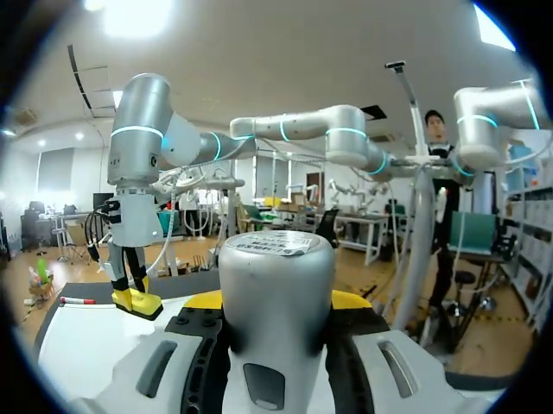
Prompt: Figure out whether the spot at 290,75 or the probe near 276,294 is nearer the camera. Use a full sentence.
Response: Of the probe near 276,294 and the spot at 290,75, nearest the camera position is the probe near 276,294.

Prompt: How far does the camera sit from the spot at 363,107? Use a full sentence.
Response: The spot at 363,107 has a depth from the camera of 2.50 metres.

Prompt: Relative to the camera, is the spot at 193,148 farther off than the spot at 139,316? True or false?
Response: true

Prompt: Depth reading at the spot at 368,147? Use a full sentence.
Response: From the lens, the spot at 368,147 is about 0.52 metres away.

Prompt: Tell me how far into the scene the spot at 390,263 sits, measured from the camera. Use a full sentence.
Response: Seen from the camera, the spot at 390,263 lies at a depth of 2.63 metres.

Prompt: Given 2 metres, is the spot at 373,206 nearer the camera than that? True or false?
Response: false

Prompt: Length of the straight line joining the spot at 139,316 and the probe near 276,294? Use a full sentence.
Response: Between the spot at 139,316 and the probe near 276,294, the distance is 0.33 metres.

